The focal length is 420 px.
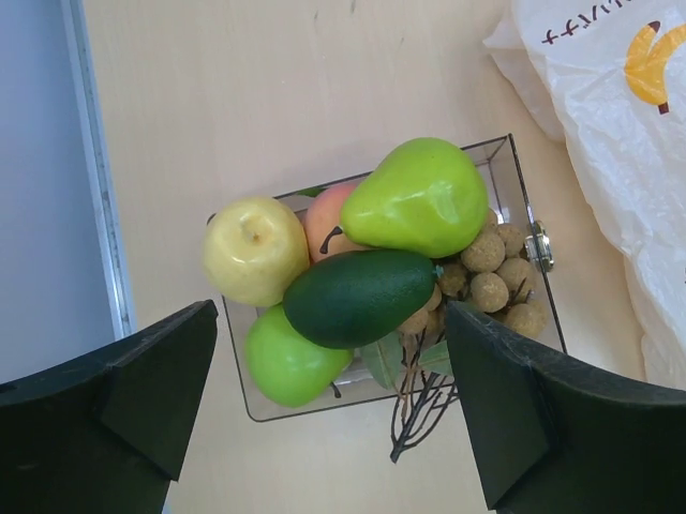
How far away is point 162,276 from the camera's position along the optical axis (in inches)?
15.10

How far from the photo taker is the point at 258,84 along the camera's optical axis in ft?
1.23

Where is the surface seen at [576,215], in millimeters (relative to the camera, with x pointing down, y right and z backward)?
(-38, 184, -334)

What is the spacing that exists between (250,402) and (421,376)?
0.13 m

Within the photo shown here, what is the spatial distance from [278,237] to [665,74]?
0.25 m

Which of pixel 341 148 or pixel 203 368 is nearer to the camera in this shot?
pixel 203 368

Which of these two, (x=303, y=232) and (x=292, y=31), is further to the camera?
(x=292, y=31)

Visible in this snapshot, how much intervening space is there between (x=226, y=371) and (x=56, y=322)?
150 mm

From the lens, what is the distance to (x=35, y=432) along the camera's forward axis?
6.4 centimetres

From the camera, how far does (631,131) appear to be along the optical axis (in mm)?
253

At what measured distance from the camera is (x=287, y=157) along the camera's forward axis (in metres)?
0.37

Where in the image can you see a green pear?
(418,198)

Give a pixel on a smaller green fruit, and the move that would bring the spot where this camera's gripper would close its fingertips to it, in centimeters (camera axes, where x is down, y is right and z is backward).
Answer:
(289,359), offset (4.9, -3.2, -13.6)

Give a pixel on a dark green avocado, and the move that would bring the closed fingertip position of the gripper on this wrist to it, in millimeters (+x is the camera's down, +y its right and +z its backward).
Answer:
[359,297], offset (3, 14, -89)

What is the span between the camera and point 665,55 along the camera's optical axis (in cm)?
24.3

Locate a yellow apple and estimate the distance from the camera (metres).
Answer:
[255,250], 0.260 metres

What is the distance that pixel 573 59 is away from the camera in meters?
0.26

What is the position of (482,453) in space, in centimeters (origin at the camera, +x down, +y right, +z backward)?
(5.1, 3.7, -11.2)

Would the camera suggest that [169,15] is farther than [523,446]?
Yes

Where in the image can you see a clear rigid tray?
(517, 177)

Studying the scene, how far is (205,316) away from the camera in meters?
0.14

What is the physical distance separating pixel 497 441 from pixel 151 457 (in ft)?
0.28
